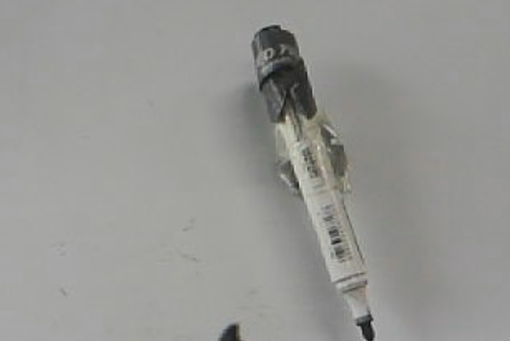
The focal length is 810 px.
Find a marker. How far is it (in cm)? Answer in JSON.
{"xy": [311, 155], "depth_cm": 33.1}
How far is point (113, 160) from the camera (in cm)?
36.5
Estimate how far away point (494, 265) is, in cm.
34.1
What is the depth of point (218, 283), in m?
0.349
